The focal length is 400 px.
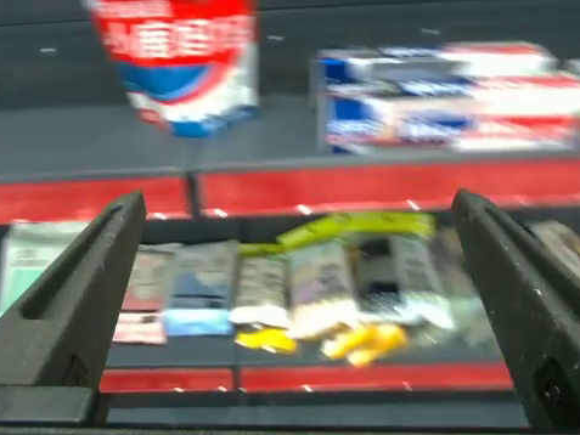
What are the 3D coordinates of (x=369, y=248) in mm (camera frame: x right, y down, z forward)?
(141, 57, 737)

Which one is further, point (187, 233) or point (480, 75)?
point (187, 233)

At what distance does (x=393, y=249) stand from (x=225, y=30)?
1.650 ft

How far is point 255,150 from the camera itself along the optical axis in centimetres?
38.9

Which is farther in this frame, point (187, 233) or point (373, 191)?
point (187, 233)

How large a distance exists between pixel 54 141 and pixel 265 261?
18.17 inches

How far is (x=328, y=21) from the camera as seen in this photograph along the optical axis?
1.854 ft

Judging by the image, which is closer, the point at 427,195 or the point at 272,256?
the point at 427,195

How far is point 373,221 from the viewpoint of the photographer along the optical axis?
0.79 meters

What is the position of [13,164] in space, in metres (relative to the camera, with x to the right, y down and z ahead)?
(-0.276, -0.053, 0.379)

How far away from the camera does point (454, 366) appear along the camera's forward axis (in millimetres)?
675

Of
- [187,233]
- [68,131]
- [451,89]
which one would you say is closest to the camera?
[451,89]

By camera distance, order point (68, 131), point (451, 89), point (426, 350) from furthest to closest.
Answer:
point (426, 350) > point (68, 131) > point (451, 89)

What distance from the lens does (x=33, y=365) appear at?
63 mm

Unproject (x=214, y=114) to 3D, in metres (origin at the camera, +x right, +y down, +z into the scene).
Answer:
(-0.078, -0.105, 0.404)

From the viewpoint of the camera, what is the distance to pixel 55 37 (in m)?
0.56

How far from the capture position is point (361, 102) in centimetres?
34.4

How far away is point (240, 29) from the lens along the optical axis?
1.172ft

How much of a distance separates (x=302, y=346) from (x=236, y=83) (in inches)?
18.71

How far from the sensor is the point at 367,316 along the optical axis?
64.3 cm

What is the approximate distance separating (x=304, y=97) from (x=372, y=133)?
141 mm

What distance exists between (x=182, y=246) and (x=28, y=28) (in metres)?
0.46

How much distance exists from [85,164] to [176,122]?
0.323 ft
